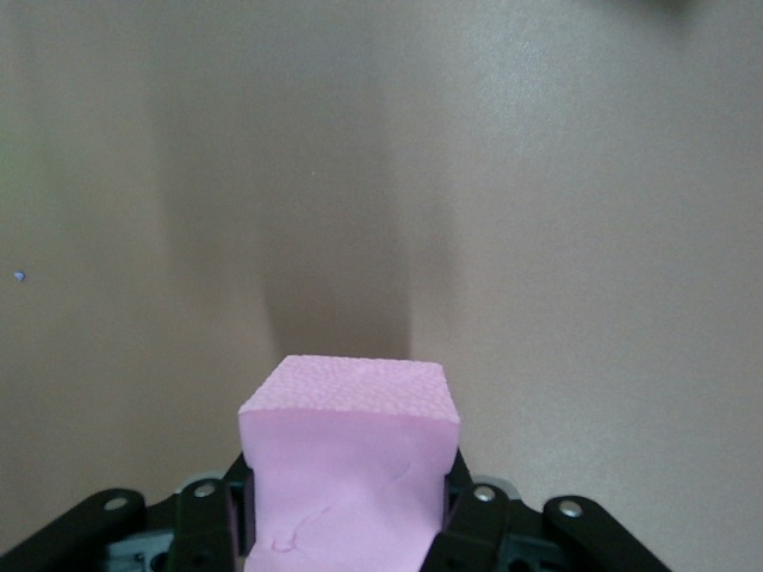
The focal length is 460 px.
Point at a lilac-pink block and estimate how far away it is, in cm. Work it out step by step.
Pixel: (351, 440)
Edge pixels: (248, 464), (451, 464)
Size in the image = 451 - 248 = 203 px
True size ≈ 5.5 cm
Depth = focal length * true size / size in the image = 460 * 5.5 / 203 = 12.5 cm
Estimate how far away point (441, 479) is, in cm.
12.3
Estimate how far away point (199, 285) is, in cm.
24.5
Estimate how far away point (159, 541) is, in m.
0.103
